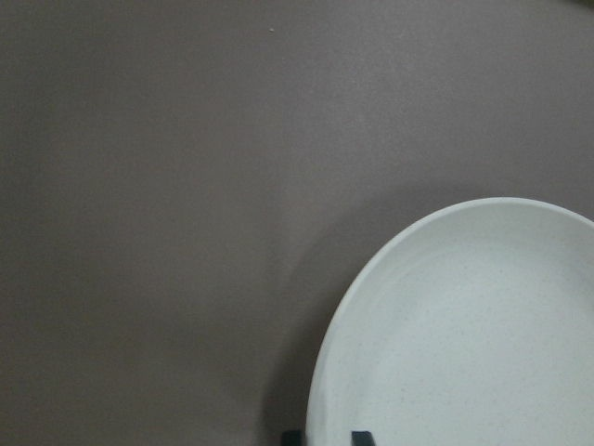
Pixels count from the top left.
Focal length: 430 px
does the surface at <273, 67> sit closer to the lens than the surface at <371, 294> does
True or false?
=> false
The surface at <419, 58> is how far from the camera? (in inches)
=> 9.3 in
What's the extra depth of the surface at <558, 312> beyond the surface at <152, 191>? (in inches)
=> 1.2 in
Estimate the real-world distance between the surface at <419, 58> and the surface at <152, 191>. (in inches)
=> 6.2 in
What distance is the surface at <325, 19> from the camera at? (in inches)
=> 8.9 in
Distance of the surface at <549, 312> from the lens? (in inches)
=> 8.5 in
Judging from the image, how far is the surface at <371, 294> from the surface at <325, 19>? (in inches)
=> 5.7 in
